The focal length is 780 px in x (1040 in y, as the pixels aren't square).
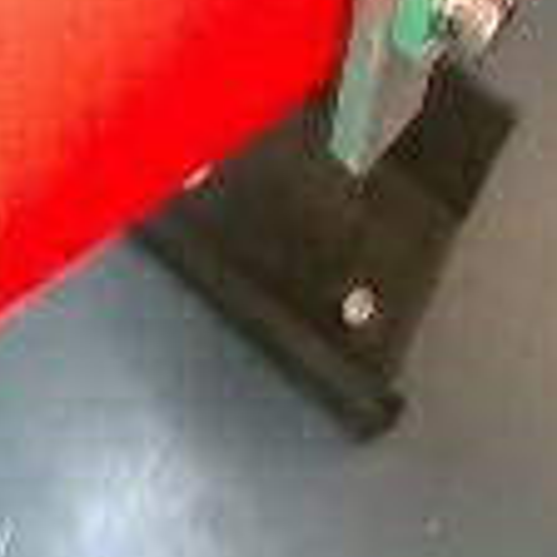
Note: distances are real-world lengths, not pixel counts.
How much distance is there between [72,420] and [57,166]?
22.2cm

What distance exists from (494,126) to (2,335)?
20.0cm

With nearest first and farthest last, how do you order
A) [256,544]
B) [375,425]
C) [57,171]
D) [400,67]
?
[57,171], [400,67], [375,425], [256,544]

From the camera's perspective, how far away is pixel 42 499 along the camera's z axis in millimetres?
299

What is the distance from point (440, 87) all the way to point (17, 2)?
0.23 metres

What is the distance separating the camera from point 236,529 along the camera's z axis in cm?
30.0

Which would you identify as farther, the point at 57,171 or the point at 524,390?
the point at 524,390

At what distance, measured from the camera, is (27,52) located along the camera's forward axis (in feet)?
0.29

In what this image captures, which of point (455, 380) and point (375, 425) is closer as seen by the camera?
point (375, 425)

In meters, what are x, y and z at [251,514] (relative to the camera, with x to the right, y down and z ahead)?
(-0.011, 0.066, 0.301)

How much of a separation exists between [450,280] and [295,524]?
0.09 m

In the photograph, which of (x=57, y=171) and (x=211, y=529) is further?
(x=211, y=529)

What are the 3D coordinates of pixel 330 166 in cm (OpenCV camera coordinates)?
(2.1, -3.4, 31.6)

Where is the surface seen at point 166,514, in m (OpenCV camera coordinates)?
(-0.043, 0.066, 0.300)

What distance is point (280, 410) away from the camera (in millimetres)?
308

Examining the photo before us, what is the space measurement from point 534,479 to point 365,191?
10.2 cm

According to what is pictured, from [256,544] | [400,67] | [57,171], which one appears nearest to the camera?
[57,171]

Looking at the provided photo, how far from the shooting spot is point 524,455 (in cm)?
30.8

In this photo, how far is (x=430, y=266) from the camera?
0.31m

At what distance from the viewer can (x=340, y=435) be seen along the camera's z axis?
1.007ft

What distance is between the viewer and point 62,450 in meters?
0.30

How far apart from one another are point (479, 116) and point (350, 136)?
0.17 meters

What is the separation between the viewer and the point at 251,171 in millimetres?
315
